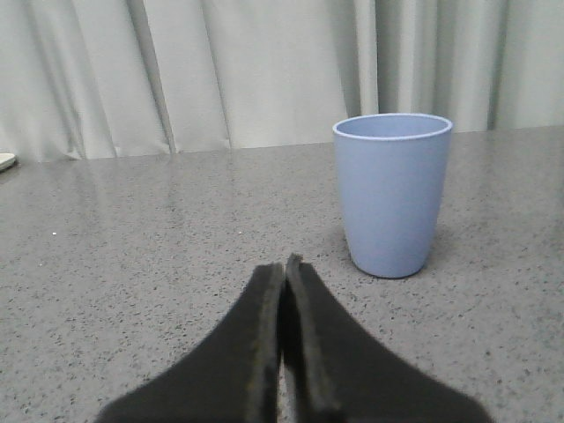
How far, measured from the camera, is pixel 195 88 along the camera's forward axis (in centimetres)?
65.4

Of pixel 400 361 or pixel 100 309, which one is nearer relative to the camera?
pixel 400 361

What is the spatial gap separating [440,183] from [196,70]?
0.462m

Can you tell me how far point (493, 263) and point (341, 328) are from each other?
279mm

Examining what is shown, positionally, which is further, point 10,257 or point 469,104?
point 469,104

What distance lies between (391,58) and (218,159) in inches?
12.22

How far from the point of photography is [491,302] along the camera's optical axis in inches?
10.92

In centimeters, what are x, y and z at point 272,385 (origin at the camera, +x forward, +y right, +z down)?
(7.7, -0.2, 3.4)

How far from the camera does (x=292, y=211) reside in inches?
17.20

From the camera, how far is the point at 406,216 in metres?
0.283

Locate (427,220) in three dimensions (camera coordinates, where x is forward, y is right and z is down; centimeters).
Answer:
(29.1, 9.7, 1.9)

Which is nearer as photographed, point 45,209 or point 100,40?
point 45,209

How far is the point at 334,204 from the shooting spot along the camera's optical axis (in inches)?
17.68

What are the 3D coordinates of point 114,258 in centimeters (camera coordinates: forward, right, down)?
(37.0, -14.3, 5.7)

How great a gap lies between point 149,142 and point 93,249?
32.8 cm

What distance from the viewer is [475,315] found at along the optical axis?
0.873 ft

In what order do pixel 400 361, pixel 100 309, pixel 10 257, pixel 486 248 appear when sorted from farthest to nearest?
pixel 10 257, pixel 486 248, pixel 100 309, pixel 400 361

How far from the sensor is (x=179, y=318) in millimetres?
283

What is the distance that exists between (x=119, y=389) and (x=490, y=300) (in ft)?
0.746

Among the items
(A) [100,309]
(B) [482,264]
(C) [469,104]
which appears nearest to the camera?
(A) [100,309]

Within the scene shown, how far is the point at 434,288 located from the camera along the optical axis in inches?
11.62

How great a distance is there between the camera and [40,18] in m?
0.626

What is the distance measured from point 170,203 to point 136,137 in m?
0.244
